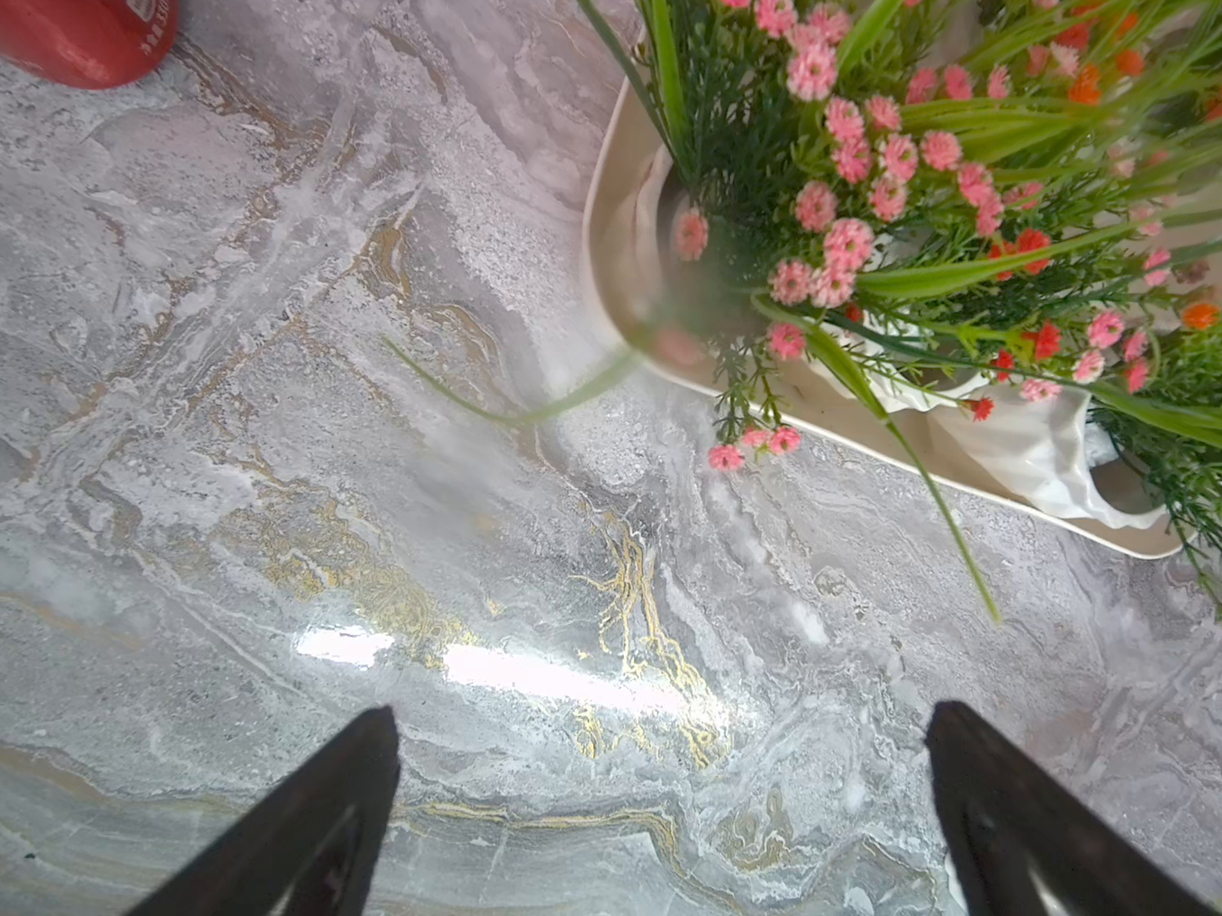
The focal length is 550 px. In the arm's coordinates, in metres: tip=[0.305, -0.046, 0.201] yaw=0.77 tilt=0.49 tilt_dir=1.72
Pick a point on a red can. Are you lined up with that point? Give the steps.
Red can: at (71, 5)
Going straight down, the gripper lands at: (555, 499)
Error right in the picture ≈ -0.152 m
Error up in the picture ≈ 0.168 m
Picture right, in the arm's axes = (cos(yaw), sin(yaw)) = (cos(0.77), sin(0.77)) = (0.718, 0.696)
Picture up, in the arm's axes = (-sin(yaw), cos(yaw)) = (-0.696, 0.718)
Move = error right × picture right + error up × picture up = -0.152 × (0.718, 0.696) + 0.168 × (-0.696, 0.718) = (-0.226, 0.015) m
Target = tip + move = (0.305, -0.046) + (-0.226, 0.015) = (0.079, -0.031) m
Length of the move = √((-0.226)² + 0.015²) = 0.226 m
Lined up (within 0.02 m)? 0.226 ≥ 0.02, so no
